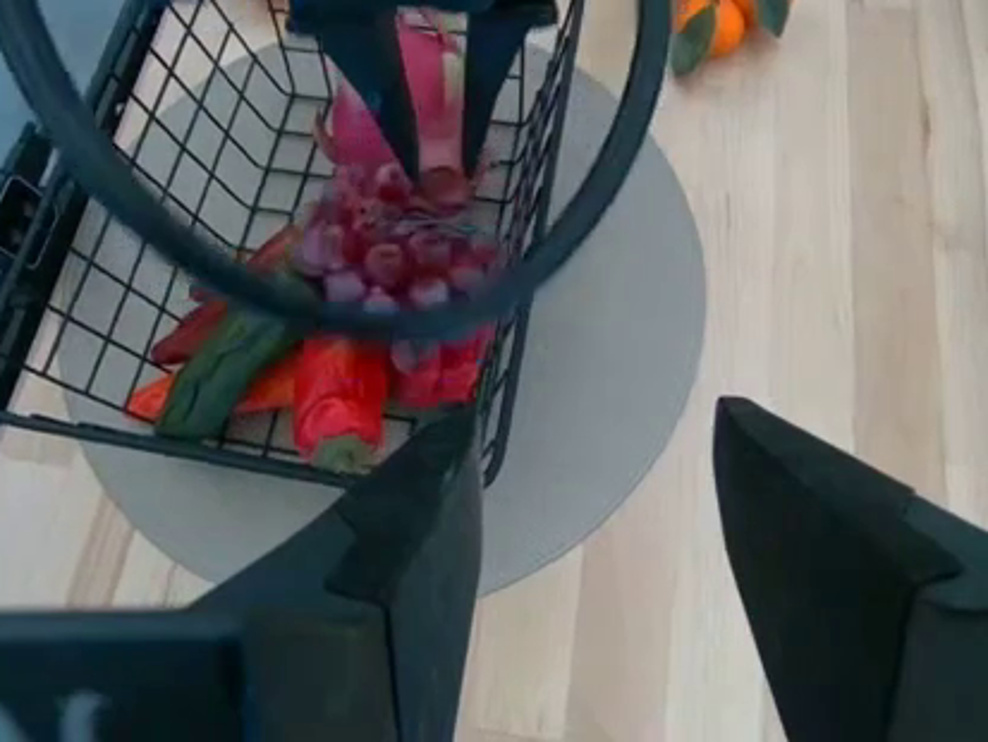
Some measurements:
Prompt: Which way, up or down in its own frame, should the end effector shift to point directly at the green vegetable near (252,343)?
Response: Down

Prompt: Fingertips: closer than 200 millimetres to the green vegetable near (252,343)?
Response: No

